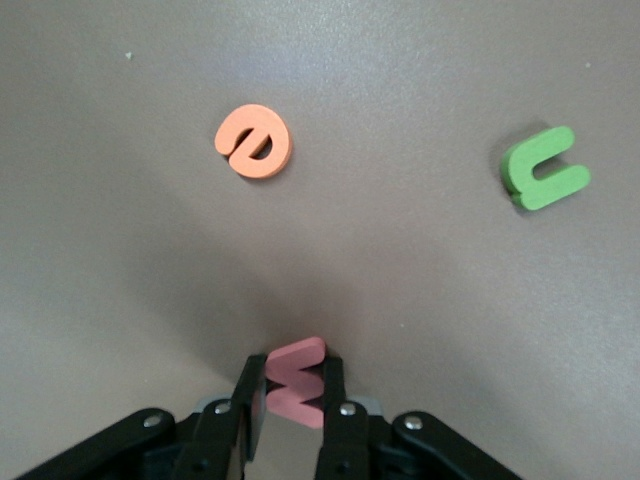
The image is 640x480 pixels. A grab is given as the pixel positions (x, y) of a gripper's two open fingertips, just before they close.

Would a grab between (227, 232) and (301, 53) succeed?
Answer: Yes

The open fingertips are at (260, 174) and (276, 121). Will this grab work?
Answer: No

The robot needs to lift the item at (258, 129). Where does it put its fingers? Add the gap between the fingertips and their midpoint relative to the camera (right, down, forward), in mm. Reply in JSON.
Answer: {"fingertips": [[233, 201], [280, 81]], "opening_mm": 47, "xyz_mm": [-25, -37, 144]}

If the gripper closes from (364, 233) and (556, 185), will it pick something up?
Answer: No

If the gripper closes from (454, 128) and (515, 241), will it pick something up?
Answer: No

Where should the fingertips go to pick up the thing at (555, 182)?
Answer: [[475, 198], [603, 139]]

